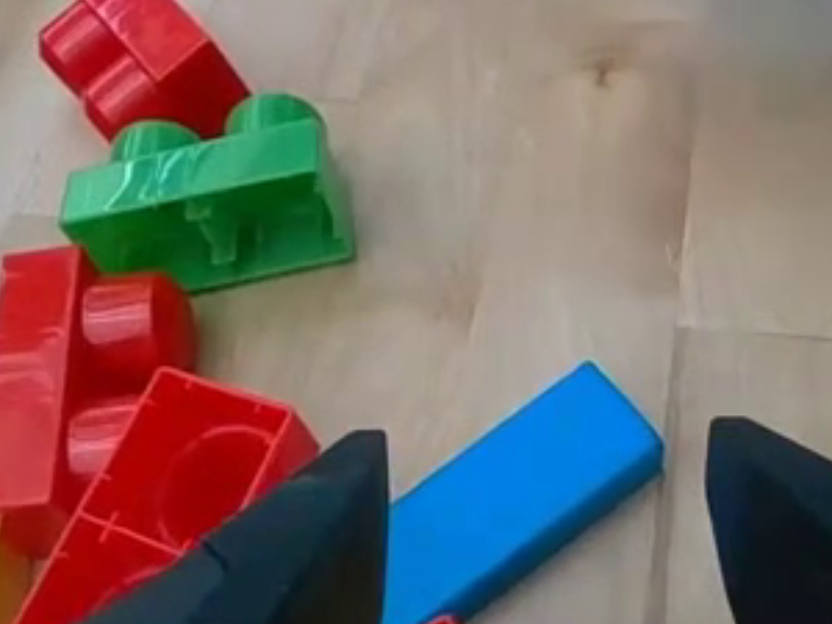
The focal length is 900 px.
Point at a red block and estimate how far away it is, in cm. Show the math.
Position in the image: (145, 67)
Endpoints: (86, 107), (185, 15)
Size in pixels = √((185 - 86)² + (107 - 15)²) = 135 px
Actual size ≈ 3.6 cm
Distance = focal length · actual size / size in pixels = 900 · 3.6 / 135 = 24.0 cm
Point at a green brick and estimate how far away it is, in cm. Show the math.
Position in the image: (226, 209)
Endpoints: (62, 228), (333, 171)
Size in pixels = √((333 - 62)² + (228 - 171)²) = 277 px
Actual size ≈ 6.5 cm
Distance = focal length · actual size / size in pixels = 900 · 6.5 / 277 = 21.1 cm
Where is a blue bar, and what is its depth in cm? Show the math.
Position in the image: (569, 456)
Endpoints: (455, 458), (536, 564)
Size in pixels = √((536 - 455)² + (564 - 458)²) = 133 px
Actual size ≈ 2.6 cm
Distance = focal length · actual size / size in pixels = 900 · 2.6 / 133 = 17.6 cm
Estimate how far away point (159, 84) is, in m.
0.231
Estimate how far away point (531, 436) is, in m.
0.180
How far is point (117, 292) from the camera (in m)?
0.202
